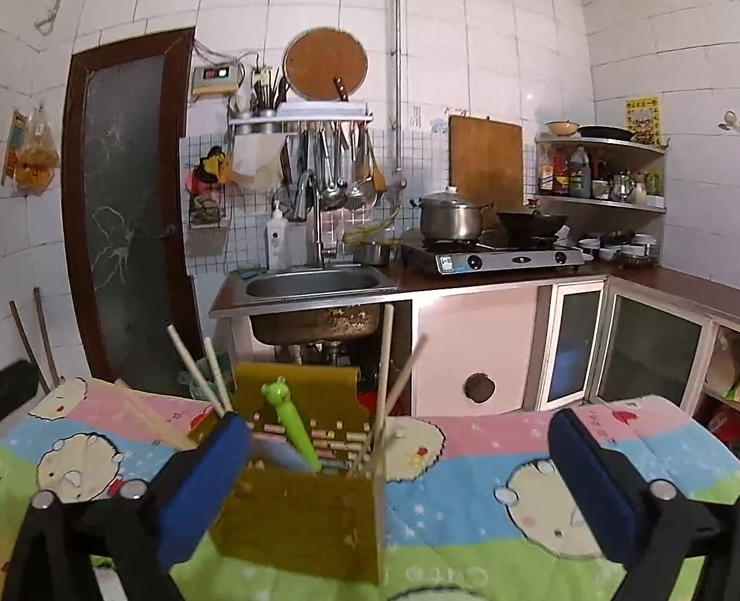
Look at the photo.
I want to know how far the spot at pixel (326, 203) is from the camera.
146.1 cm
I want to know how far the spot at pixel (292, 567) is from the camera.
25.1 cm
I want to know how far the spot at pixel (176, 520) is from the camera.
6.5 cm
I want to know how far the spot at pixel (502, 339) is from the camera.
136.9 cm
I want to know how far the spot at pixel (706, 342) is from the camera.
88.8 cm
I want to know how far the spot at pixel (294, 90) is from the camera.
137.5 cm
